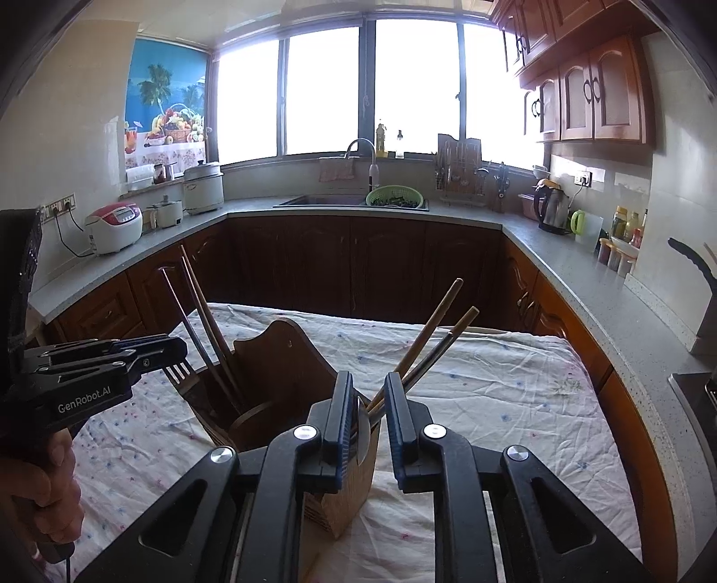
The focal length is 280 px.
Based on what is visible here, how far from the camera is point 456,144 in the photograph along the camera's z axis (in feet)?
4.377

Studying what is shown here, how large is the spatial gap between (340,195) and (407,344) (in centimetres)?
148.7

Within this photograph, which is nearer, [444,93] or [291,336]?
[291,336]

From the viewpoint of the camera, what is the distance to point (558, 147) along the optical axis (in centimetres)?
128.4

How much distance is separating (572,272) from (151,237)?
168.9 centimetres

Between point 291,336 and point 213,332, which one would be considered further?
point 213,332

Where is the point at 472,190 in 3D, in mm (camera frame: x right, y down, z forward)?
(618, -675, 1400)

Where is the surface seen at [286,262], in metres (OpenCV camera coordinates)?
(-0.422, -0.247, 1.438)

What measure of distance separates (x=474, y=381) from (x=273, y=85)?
92.81 inches

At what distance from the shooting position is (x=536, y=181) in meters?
1.400

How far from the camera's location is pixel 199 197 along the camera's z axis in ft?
4.432

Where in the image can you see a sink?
(323, 200)

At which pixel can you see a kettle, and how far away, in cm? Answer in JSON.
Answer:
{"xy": [554, 209], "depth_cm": 104.7}

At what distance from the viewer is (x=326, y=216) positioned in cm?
127.3

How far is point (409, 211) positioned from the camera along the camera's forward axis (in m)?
1.210

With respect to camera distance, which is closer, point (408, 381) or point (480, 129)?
point (408, 381)

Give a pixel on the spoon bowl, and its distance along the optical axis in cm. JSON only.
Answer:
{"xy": [364, 431], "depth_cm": 13.5}

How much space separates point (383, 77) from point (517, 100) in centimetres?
95.0

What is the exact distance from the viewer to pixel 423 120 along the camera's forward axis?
5.073ft

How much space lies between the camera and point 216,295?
4.528 feet
